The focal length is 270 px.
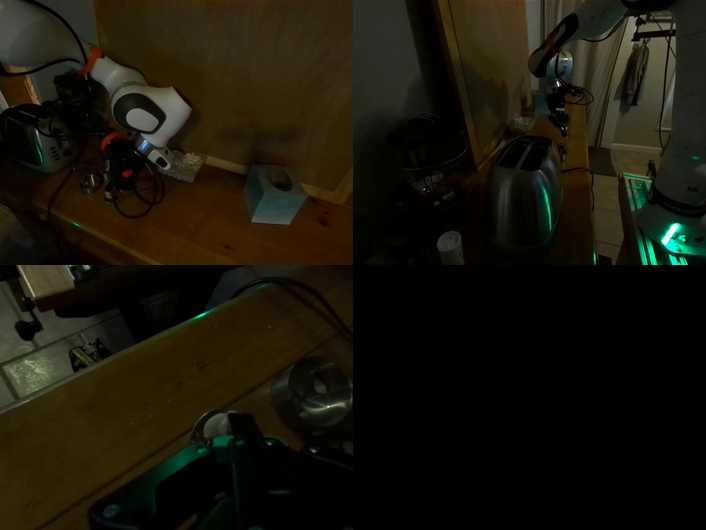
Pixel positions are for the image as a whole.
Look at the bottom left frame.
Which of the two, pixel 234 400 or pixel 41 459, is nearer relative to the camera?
pixel 41 459

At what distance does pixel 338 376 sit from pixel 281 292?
0.104m

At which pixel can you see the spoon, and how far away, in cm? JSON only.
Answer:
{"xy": [198, 432], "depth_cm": 21.7}

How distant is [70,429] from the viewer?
20.0 cm

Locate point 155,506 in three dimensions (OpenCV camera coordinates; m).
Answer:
(-0.007, 0.037, 0.091)

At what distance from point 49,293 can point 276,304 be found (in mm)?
280

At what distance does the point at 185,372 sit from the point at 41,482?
13.3 centimetres

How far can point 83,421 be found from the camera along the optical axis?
8.01 inches

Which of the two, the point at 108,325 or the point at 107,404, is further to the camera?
the point at 108,325

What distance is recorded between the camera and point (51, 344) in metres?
1.050

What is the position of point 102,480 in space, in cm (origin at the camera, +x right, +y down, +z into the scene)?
(-5.3, 5.9, 19.6)

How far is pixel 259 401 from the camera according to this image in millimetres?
237

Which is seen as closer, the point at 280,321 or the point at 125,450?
the point at 125,450

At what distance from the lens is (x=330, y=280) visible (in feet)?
0.952

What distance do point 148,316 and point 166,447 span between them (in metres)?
1.011

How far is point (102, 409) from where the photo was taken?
0.684ft

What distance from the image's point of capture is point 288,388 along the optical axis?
0.218m

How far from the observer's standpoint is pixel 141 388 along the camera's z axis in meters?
0.219
